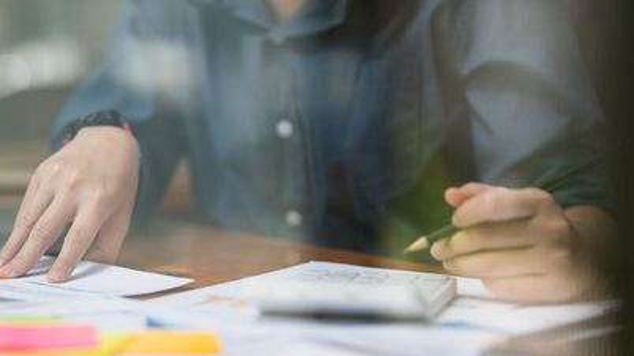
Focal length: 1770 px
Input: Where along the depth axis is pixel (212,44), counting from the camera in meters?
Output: 1.59 meters
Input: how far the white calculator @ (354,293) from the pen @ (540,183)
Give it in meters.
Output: 0.21 meters
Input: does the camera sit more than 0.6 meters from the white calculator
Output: Yes
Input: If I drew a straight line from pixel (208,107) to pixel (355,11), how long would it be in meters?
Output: 0.21 meters
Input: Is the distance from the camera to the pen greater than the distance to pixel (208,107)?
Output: No
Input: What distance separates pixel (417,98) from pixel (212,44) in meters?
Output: 0.25 meters
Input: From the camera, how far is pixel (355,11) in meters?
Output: 1.44 meters
